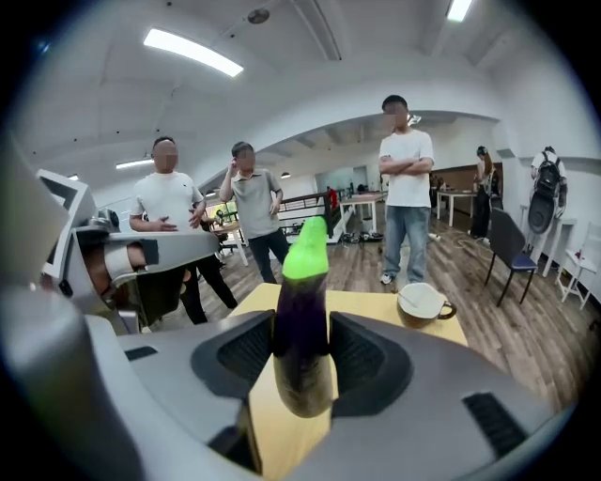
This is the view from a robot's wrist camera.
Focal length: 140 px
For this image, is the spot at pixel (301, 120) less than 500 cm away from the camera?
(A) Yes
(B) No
A
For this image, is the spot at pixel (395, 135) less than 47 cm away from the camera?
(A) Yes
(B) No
B
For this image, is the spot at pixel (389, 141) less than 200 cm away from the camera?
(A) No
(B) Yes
B
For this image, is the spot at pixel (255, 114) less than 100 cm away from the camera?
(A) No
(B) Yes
A
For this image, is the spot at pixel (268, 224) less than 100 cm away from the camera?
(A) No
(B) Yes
A
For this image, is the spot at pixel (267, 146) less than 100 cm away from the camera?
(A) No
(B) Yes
A
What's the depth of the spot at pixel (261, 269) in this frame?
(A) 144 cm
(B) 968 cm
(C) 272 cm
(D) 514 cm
A
